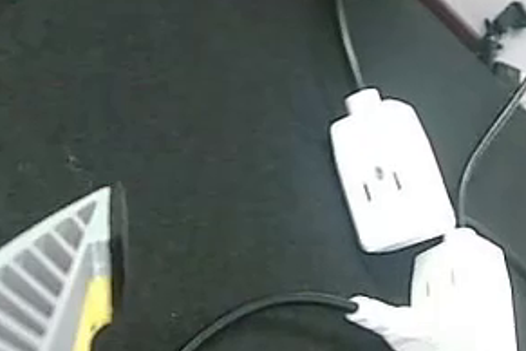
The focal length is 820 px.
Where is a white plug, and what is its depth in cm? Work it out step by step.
Location: (385, 156)
Edges: (364, 89), (411, 243)
Apparent span = √((411 - 364)² + (243 - 89)²) = 161 px
Actual span ≈ 5.8 cm
Distance from the camera = focal length · actual span / apparent span = 820 · 5.8 / 161 = 29.5 cm
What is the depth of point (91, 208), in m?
0.128
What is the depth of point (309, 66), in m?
0.316
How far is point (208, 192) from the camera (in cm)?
25.7
